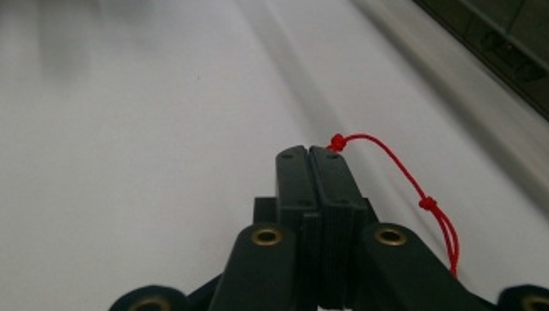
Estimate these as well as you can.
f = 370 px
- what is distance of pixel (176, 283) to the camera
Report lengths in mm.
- roughly 134 mm
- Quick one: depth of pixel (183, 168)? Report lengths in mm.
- roughly 165 mm
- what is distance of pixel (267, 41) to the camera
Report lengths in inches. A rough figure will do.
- roughly 9 in
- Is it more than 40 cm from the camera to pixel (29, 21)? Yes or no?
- no
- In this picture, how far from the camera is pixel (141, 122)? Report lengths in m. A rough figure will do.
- roughly 0.18 m
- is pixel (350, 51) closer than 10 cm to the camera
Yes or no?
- no
